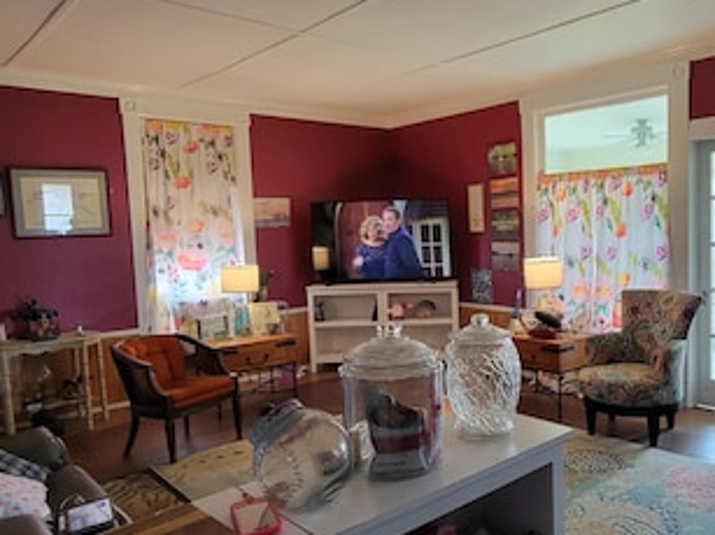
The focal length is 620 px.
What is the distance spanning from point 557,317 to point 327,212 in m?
2.40

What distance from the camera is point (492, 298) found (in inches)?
214

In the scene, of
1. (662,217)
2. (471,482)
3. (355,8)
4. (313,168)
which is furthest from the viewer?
(313,168)

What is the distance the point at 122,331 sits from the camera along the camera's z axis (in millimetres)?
5083

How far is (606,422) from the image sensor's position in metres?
3.96

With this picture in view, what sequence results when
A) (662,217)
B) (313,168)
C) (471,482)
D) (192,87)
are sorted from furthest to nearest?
(313,168)
(192,87)
(662,217)
(471,482)

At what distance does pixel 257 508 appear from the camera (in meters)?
1.13

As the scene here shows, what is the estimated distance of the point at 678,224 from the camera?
387 cm

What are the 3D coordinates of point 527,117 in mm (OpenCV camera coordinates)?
(1409, -1214, 4903)

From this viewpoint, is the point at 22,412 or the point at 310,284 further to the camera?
the point at 310,284

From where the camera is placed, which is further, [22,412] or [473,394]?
[22,412]

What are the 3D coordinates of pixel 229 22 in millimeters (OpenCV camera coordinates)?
(-619, -1274, 3464)

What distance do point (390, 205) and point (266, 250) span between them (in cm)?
115

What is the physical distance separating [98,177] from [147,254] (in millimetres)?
642

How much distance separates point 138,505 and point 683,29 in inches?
156

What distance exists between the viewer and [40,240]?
4.83 metres

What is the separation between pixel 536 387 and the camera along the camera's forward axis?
4761mm

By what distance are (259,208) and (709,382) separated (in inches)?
154

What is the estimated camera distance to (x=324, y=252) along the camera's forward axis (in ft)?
19.0

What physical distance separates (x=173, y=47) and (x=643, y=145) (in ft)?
10.4

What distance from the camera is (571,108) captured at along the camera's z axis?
459cm

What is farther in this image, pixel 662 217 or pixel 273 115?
pixel 273 115

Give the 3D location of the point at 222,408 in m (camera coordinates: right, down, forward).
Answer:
(-1.00, 1.13, 5.19)
